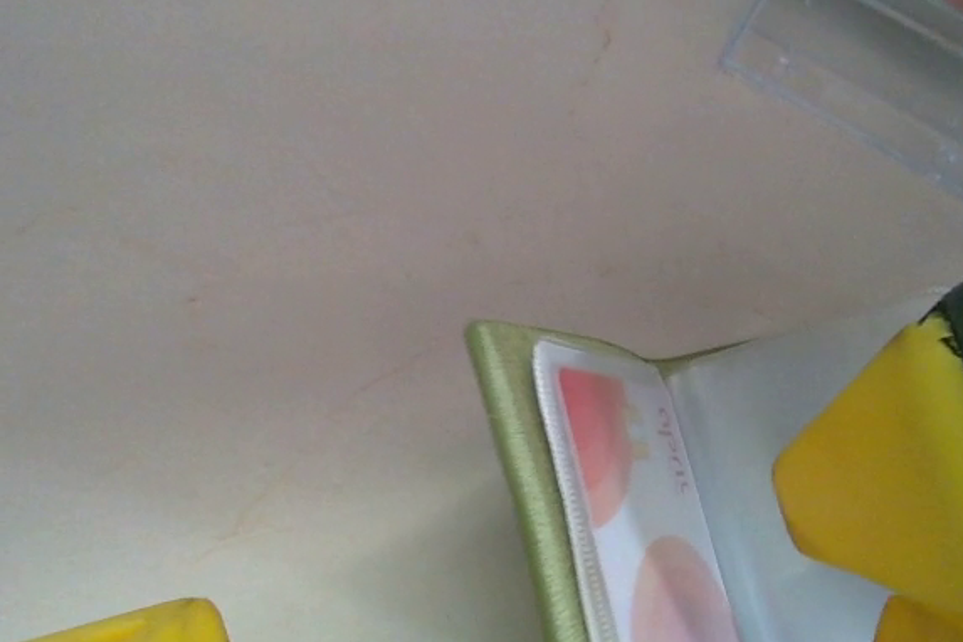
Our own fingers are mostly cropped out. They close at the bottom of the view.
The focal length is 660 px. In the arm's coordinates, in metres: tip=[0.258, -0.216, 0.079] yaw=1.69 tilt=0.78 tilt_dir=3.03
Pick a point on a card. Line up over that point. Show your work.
Card: at (647, 540)
Where the gripper would land: (549, 631)
Error right in the image ~ 0.024 m
Error up in the image ~ 0.015 m
Image right, in the arm's axes = (cos(yaw), sin(yaw)) = (cos(1.69), sin(1.69)) = (-0.119, 0.993)
Image up, in the arm's axes = (-sin(yaw), cos(yaw)) = (-0.993, -0.119)
Move = error right * image right + error up * image up = 0.024 * (-0.119, 0.993) + 0.015 * (-0.993, -0.119) = (-0.018, 0.022) m
New position = tip + move = (0.258, -0.216) + (-0.018, 0.022) = (0.240, -0.194) m
Distance to move = sqrt((-0.018)**2 + 0.022**2) = 0.028 m
Lined up to begin with (within 0.02 m)? 0.028 >= 0.02, so no
